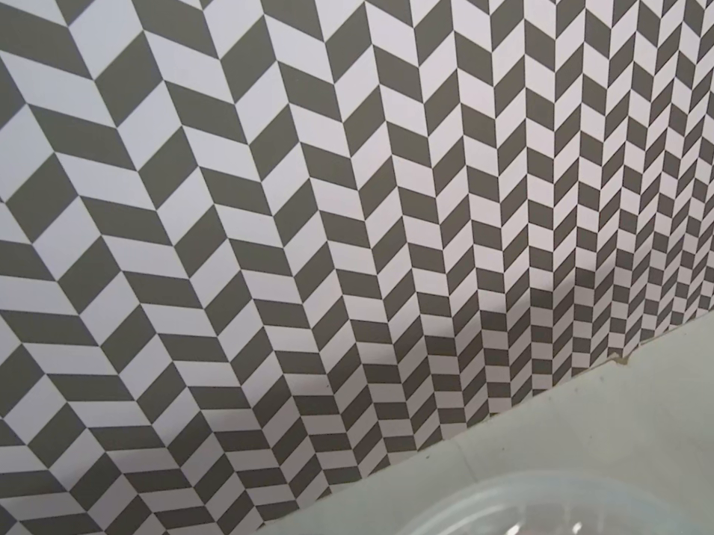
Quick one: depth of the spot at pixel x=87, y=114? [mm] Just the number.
261
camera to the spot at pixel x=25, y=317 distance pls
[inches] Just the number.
11.6
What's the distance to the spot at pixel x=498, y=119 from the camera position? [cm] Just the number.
32.4
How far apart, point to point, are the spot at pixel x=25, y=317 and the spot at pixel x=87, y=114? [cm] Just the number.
9.9
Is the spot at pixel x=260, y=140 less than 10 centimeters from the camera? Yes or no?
no
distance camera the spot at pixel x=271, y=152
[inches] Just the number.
11.4
